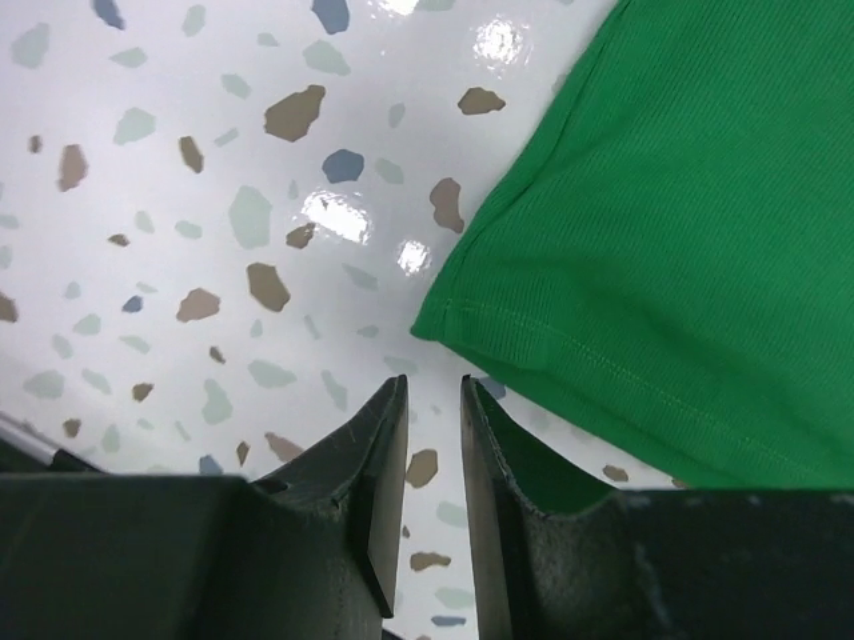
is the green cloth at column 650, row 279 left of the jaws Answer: No
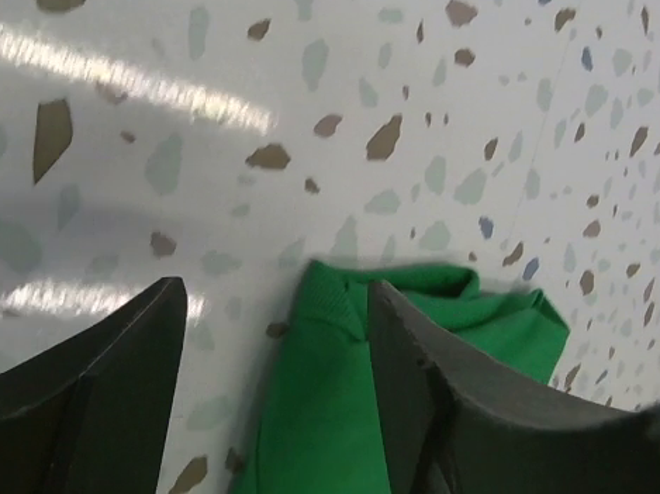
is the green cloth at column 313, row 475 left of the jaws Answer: No
